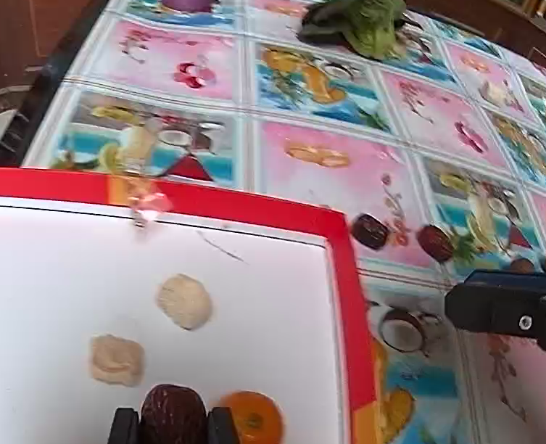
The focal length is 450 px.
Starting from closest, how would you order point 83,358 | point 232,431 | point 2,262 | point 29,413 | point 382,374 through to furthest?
point 232,431, point 29,413, point 83,358, point 2,262, point 382,374

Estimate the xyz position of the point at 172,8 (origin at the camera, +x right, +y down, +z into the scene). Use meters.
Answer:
(-0.104, -0.261, 0.485)

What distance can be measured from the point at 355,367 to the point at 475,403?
10.2 cm

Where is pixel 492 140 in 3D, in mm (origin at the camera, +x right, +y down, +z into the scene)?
(254, -102, 463)

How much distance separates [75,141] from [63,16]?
1.221 m

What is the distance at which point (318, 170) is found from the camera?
1.111ft

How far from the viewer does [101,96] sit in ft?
1.074

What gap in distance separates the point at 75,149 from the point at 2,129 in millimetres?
1336

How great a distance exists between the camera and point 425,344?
0.260 meters

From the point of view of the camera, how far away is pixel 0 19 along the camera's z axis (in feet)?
3.799

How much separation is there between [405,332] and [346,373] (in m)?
0.068

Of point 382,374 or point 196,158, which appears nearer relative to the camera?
point 382,374

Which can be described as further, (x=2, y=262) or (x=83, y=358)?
(x=2, y=262)

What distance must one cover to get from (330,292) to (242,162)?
12.1cm

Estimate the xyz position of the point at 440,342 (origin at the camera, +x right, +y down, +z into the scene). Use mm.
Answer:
(110, 70, 265)

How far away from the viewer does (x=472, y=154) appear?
1.393 feet

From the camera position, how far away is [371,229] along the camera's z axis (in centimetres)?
29.3

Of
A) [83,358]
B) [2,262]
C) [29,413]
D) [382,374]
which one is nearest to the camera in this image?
[29,413]

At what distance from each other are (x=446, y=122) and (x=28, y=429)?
18.17 inches

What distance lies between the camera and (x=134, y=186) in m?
0.228

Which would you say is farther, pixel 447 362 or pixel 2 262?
pixel 447 362

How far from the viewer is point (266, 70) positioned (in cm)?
42.1

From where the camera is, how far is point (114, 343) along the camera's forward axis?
0.181m
